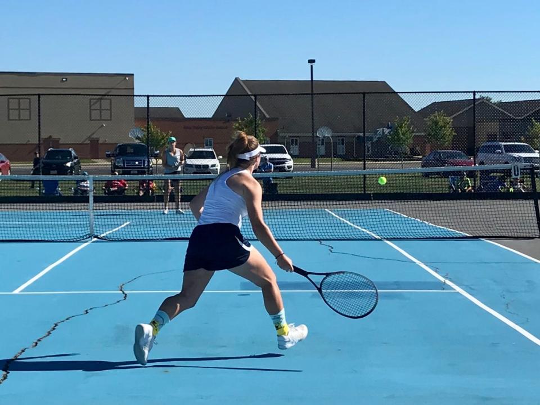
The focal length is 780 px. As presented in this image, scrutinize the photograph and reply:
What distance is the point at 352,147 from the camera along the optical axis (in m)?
52.2

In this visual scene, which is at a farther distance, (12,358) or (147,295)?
(147,295)

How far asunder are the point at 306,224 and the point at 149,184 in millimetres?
5759

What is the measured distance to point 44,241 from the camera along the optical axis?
12.5m

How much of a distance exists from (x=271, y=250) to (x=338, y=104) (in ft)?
190

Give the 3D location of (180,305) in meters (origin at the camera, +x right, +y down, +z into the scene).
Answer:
(-0.62, 0.71, 5.38)

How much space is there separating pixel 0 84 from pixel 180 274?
4652 cm

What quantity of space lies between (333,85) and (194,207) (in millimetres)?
64430

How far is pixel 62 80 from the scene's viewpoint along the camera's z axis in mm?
53625

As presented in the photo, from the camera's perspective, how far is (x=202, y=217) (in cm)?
535

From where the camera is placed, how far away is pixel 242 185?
516 centimetres

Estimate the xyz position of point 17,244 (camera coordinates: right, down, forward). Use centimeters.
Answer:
(-393, 66, 1216)

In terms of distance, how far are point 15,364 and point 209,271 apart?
151 cm

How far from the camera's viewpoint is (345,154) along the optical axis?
45344mm

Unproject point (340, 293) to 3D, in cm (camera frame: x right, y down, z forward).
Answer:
(55, 71, 605)

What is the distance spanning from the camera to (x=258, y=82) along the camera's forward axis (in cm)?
7162

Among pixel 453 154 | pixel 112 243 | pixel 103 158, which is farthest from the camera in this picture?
pixel 103 158

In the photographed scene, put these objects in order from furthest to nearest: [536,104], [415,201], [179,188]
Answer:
[536,104]
[415,201]
[179,188]

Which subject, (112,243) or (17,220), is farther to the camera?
(17,220)

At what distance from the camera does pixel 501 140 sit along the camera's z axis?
40.4m

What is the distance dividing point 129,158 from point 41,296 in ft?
64.0

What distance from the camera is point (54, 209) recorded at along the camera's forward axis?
748 inches

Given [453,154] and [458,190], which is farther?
[453,154]
